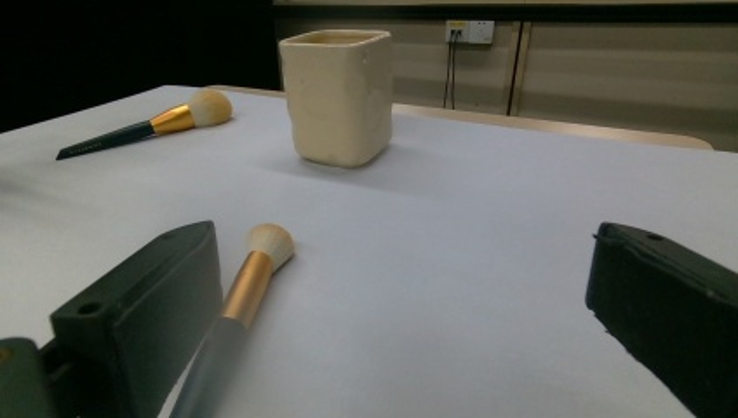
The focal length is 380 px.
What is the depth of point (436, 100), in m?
1.586
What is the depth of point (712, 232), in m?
0.248
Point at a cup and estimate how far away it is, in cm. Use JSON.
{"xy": [336, 61], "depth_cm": 29.6}
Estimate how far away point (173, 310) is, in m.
0.070
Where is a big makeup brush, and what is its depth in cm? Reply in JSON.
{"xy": [206, 110], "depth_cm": 45.8}
